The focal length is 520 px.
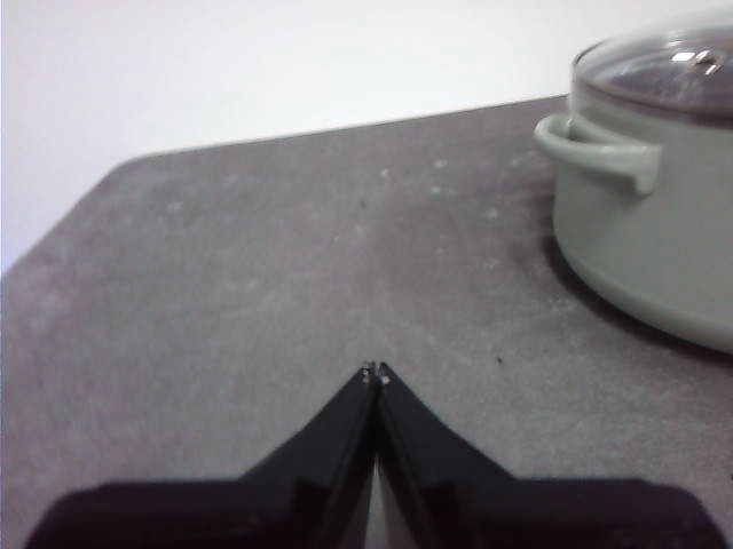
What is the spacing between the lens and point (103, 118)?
0.729m

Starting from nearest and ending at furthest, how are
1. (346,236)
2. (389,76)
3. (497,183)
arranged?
(346,236), (497,183), (389,76)

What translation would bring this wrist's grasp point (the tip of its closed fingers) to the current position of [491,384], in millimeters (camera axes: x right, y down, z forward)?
(66, 35, 161)

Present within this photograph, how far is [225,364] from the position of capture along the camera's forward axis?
0.337 m

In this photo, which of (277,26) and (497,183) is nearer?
(497,183)

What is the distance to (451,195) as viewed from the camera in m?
0.517

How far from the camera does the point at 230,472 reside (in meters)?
0.265

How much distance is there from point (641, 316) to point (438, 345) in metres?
0.118

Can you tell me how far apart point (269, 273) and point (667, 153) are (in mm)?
293

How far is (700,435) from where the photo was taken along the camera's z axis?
0.251 m

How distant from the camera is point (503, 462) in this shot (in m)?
0.251

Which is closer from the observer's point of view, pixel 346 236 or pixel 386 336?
pixel 386 336

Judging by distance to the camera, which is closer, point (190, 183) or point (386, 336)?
point (386, 336)

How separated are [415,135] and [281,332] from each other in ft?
1.386

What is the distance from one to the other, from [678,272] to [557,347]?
3.13 inches

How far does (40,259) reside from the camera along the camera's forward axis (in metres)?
0.506

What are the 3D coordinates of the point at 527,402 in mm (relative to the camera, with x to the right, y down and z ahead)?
(82, 68, 280)

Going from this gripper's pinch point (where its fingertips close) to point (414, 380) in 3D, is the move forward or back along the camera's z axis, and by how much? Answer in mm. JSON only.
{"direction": "forward", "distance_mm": 171}

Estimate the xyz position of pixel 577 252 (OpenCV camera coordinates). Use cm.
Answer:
(12.8, -1.4, 32.8)

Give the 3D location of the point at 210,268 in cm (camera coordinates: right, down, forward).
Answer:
(-14.2, -0.6, 44.9)

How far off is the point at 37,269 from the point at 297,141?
0.372 metres

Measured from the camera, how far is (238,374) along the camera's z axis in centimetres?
32.7

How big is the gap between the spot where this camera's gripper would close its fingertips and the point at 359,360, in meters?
0.194

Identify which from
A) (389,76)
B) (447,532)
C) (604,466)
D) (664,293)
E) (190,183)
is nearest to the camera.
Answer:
(447,532)

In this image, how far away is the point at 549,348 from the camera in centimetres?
31.4

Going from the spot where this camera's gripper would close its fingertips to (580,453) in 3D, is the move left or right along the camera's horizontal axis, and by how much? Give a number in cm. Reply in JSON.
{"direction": "right", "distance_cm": 9.8}

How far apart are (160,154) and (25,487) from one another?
0.588 meters
